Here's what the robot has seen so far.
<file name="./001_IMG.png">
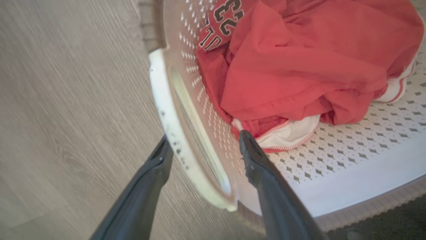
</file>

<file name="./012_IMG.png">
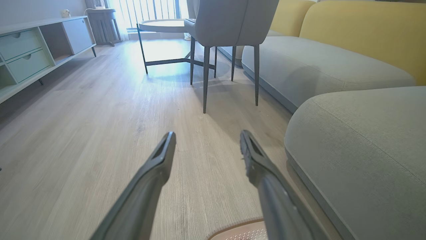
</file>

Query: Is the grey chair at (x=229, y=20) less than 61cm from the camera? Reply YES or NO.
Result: NO.
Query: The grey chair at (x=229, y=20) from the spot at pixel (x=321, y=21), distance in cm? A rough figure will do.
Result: 117cm.
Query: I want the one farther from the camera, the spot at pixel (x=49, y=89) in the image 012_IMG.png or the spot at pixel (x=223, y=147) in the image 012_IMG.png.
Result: The spot at pixel (x=49, y=89) in the image 012_IMG.png.
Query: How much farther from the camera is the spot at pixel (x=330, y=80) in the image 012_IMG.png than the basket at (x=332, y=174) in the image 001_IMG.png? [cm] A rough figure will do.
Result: 59cm.
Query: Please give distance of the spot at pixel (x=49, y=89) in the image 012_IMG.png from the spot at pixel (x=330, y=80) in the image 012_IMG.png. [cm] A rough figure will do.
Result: 211cm.
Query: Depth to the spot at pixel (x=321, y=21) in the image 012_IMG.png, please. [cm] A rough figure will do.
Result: 145cm.
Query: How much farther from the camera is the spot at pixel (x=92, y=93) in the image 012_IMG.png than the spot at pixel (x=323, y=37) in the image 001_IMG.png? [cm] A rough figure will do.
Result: 116cm.
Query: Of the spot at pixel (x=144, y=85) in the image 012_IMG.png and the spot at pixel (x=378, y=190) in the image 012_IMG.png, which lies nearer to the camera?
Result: The spot at pixel (x=378, y=190) in the image 012_IMG.png.
